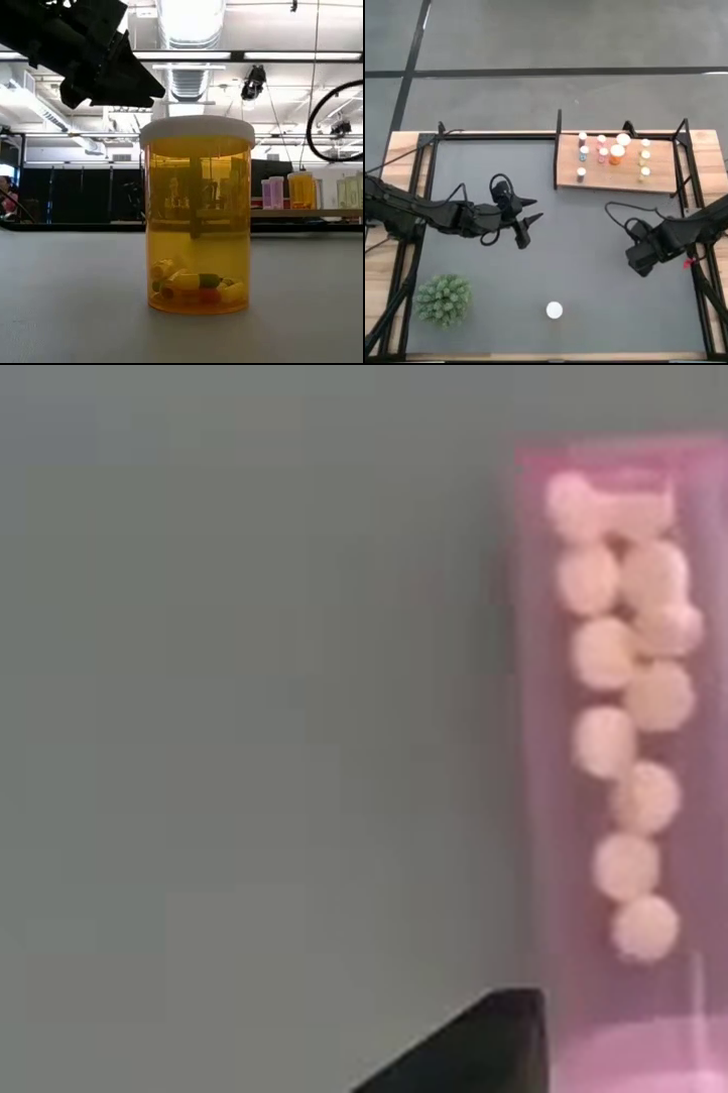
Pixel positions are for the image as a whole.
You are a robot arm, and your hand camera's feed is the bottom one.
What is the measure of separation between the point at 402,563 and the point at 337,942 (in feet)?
0.111

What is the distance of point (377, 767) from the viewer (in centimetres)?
12.7

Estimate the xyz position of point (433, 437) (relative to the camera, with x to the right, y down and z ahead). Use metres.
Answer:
(0.006, -0.024, 0.123)

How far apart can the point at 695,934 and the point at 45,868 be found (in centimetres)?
5.6

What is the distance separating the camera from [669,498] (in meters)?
0.115

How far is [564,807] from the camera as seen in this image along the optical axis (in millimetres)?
123

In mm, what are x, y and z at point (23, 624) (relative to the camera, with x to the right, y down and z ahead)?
(-27, -8, 129)

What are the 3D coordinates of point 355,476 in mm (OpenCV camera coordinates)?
(0, -21, 124)

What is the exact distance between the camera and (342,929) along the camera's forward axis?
0.425 feet

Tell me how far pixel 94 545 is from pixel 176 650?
1.0 centimetres

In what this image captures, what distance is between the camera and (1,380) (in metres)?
0.125

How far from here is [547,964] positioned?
0.418 ft

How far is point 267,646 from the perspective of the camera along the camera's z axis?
0.127m

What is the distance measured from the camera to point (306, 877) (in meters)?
0.129

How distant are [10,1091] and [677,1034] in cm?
5.9

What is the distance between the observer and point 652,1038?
123 millimetres
